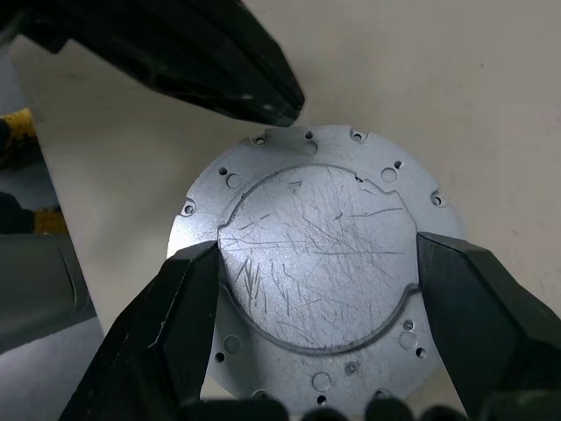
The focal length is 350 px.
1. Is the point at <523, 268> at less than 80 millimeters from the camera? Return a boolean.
false
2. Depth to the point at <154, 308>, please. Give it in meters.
0.07 meters
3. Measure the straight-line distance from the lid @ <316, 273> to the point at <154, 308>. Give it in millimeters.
47 millimeters
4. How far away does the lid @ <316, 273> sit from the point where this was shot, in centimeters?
10 centimeters
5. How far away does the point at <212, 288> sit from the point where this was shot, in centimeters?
9 centimeters
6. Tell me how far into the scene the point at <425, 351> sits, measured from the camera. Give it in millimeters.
92 millimeters
